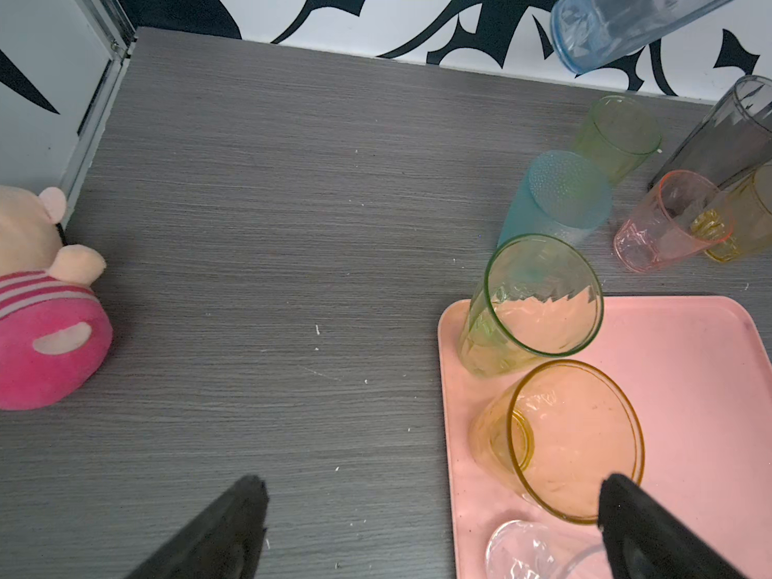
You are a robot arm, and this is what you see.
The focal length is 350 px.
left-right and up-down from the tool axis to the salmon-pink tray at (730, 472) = right by 30.7 cm, then down by 21.7 cm
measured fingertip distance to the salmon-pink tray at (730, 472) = 41.5 cm
